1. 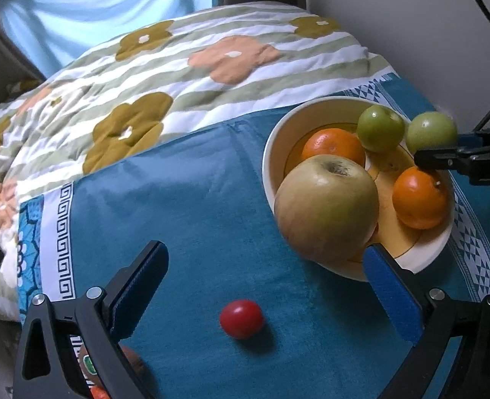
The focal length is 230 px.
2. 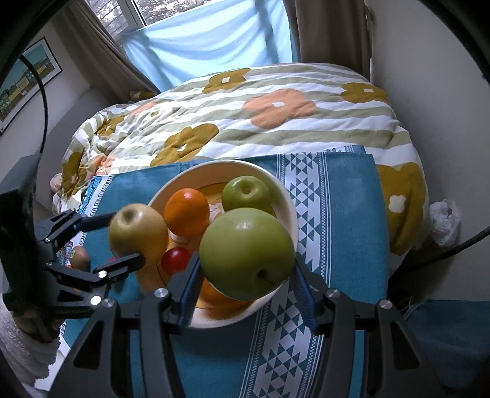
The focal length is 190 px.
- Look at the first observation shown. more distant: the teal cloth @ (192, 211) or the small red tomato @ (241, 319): The teal cloth
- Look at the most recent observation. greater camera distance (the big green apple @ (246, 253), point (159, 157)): Point (159, 157)
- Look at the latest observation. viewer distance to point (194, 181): 0.255 m
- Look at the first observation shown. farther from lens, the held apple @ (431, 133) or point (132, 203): Point (132, 203)
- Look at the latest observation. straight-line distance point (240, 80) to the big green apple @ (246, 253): 1.034 m
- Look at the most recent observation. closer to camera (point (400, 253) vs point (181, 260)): Point (181, 260)
